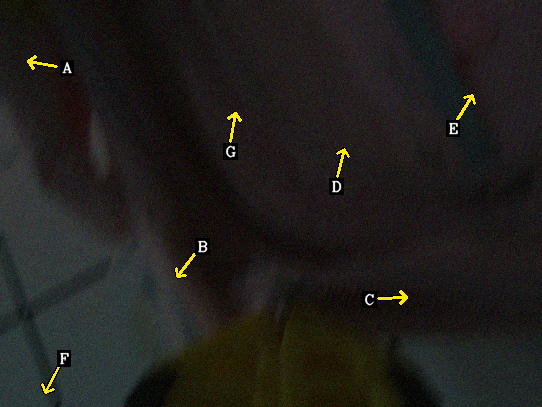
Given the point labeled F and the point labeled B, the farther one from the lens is the point labeled F.
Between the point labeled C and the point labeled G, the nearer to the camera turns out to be the point labeled C.
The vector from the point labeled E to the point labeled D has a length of 4.1 cm.
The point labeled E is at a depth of 10.0 cm.
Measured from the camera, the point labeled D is 11.0 cm away.
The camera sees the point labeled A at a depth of 10.3 cm.
